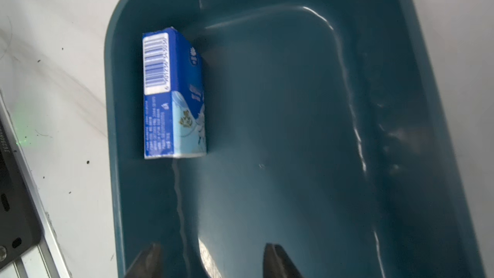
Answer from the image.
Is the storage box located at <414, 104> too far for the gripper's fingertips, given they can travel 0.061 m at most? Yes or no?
yes
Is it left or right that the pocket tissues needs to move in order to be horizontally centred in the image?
right
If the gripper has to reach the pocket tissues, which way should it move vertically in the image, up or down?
up
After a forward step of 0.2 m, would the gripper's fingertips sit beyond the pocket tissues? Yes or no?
yes
